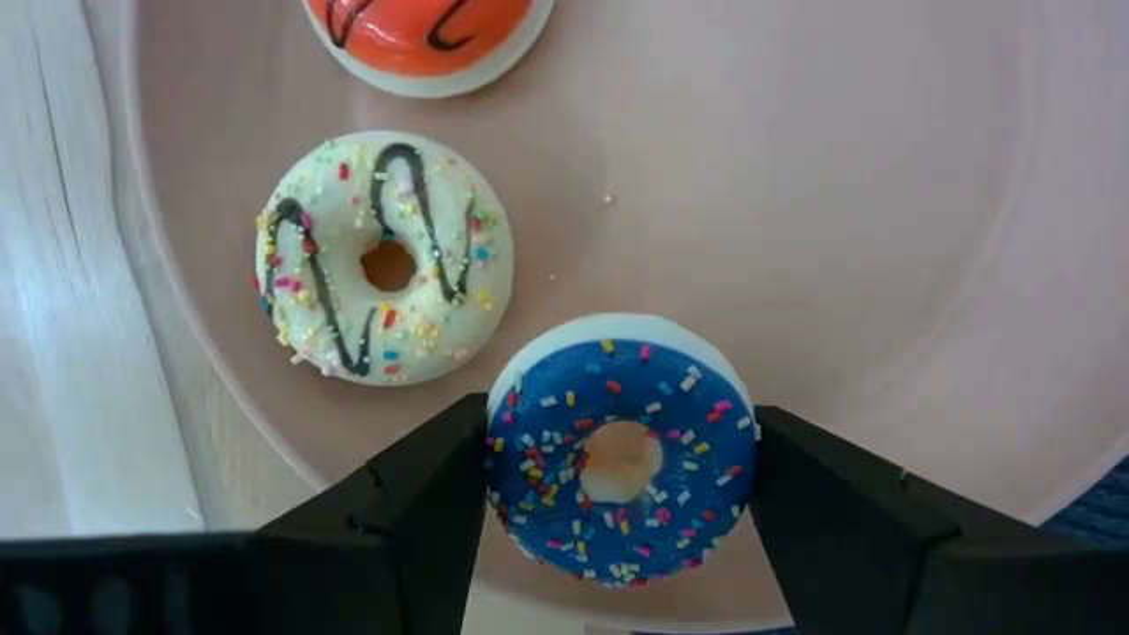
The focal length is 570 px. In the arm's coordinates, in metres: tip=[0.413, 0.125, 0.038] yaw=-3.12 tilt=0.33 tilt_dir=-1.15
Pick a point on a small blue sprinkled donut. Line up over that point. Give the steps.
Small blue sprinkled donut: pixel (620, 463)
Where the gripper would land: (622, 422)
Gap right in the picture ≈ 0.000 m
Gap up in the picture ≈ -0.003 m
Picture right, in the arm's axes = (cos(yaw), sin(yaw)) = (cos(-3.12), sin(-3.12)) = (-1.000, -0.022)
Picture up, in the arm's axes = (-sin(yaw), cos(yaw)) = (0.022, -1.000)
Move = gap right × picture right + gap up × picture up = 0.000 × (-1.000, -0.022) + (-0.003) × (0.022, -1.000) = (0.000, 0.003) m
New position = tip + move = (0.413, 0.125) + (0.000, 0.003) = (0.413, 0.128) m
Distance to move = √(0.000² + 0.003²) = 0.003 m
Already lined up (within 0.02 m)? 0.003 < 0.02, so yes
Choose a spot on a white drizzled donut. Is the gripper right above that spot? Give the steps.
White drizzled donut: pixel (383, 260)
Where the gripper would land: (622, 422)
Gap right in the picture ≈ -0.045 m
Gap up in the picture ≈ 0.032 m
Picture right, in the arm's axes = (cos(yaw), sin(yaw)) = (cos(-3.12), sin(-3.12)) = (-1.000, -0.022)
Picture up, in the arm's axes = (-sin(yaw), cos(yaw)) = (0.022, -1.000)
Move = gap right × picture right + gap up × picture up = -0.045 × (-1.000, -0.022) + 0.032 × (0.022, -1.000) = (0.046, -0.031) m
New position = tip + move = (0.413, 0.125) + (0.046, -0.031) = (0.459, 0.094) m
Distance to move = √(0.046² + (-0.031)²) = 0.055 m
Lined up (within 0.02 m)? 0.055 ≥ 0.02, so no
